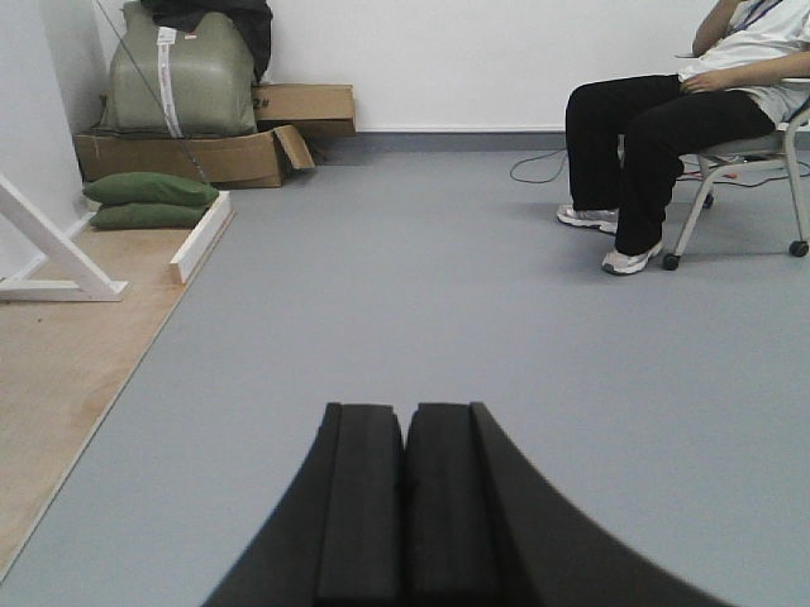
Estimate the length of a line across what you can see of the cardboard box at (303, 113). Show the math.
Actual size ~ 23.4 cm
Edges: (303, 85), (303, 135)
Size in pixels = 135 - 85 = 50 px
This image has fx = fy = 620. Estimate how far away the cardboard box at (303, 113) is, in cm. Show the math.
Depth = focal length * actual size / size in pixels = 620 * 23.4 / 50 = 290.2 cm
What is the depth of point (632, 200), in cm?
200.7
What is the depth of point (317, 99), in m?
2.976
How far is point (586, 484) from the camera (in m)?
1.299
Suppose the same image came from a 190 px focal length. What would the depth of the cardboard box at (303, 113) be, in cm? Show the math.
Depth = focal length * actual size / size in pixels = 190 * 23.4 / 50 = 88.9 cm
